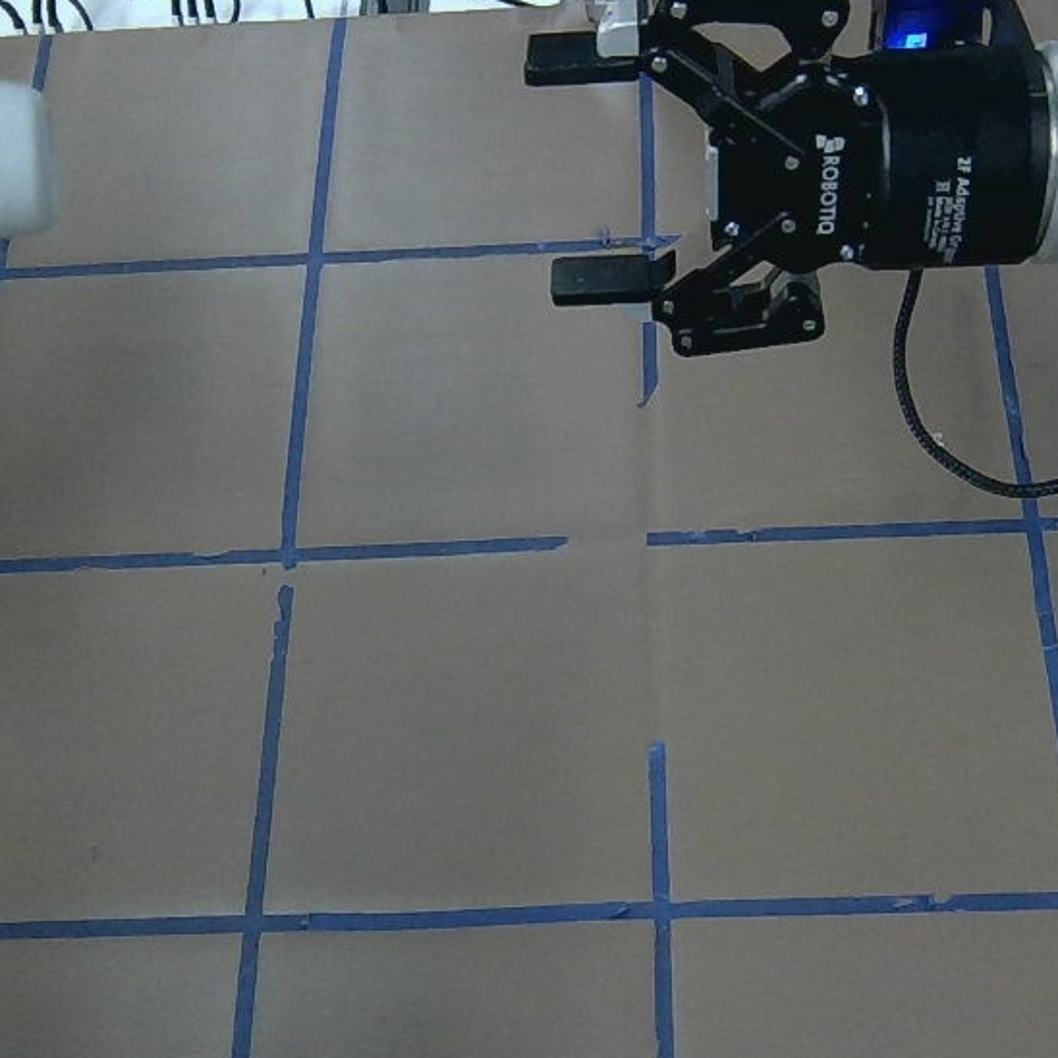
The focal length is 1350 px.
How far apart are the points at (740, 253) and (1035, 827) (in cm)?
45.3
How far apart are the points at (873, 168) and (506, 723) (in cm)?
47.8
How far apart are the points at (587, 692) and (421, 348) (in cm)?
28.6
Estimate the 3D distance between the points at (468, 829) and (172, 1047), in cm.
20.5
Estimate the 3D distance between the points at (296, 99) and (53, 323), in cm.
25.6
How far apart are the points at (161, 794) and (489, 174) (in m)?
0.51
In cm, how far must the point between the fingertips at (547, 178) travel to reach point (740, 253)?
7.5
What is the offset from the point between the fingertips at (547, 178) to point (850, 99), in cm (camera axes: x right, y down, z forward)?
10.3, -1.6, -3.8
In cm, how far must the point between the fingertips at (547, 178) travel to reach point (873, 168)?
11.8
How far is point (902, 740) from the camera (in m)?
0.82
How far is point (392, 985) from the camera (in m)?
0.78
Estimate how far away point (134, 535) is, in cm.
90.6
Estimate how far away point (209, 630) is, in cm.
87.4
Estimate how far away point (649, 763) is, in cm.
82.4
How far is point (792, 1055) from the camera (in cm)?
74.8
